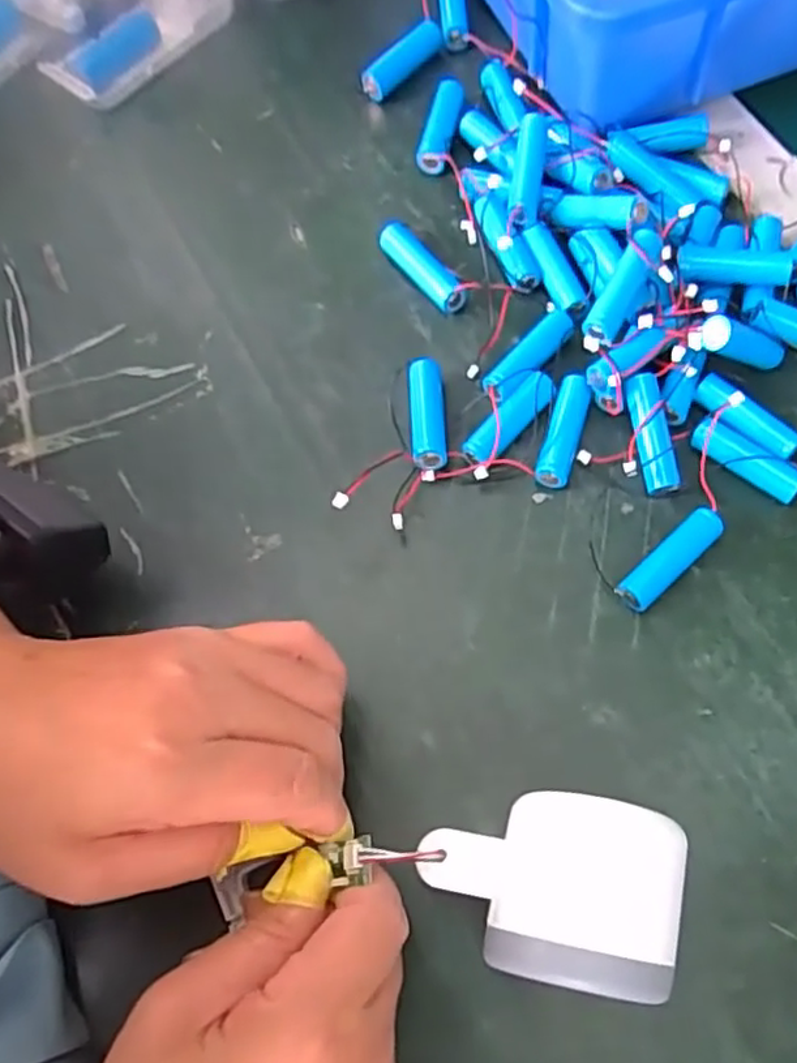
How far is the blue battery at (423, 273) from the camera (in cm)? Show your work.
Endpoints: (381, 228), (463, 308)
Actual size ≈ 5.4 cm
Size in the image = √((463 − 381)² + (308 − 228)²) = 115 px
Focal length ≈ 770 px
Distance from the camera = focal length × actual size ÷ size in the image = 770 × 5.4 ÷ 115 = 36.2 cm
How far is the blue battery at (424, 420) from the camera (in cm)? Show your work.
Endpoints: (424, 357), (430, 470)
Actual size ≈ 4.9 cm
Size in the image = √((430 − 424)² + (470 − 357)²) = 113 px
Distance from the camera = focal length × actual size ÷ size in the image = 770 × 4.9 ÷ 113 = 33.4 cm
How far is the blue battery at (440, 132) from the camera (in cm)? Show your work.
Endpoints: (456, 78), (427, 175)
Actual size ≈ 5.2 cm
Size in the image = √((456 − 427)² + (175 − 78)²) = 101 px
Distance from the camera = focal length × actual size ÷ size in the image = 770 × 5.2 ÷ 101 = 39.6 cm
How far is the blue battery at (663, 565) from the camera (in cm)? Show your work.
Endpoints: (625, 604), (718, 512)
Actual size ≈ 5.3 cm
Size in the image = √((718 − 625)² + (604 − 512)²) = 131 px
Distance from the camera = focal length × actual size ÷ size in the image = 770 × 5.3 ÷ 131 = 31.2 cm
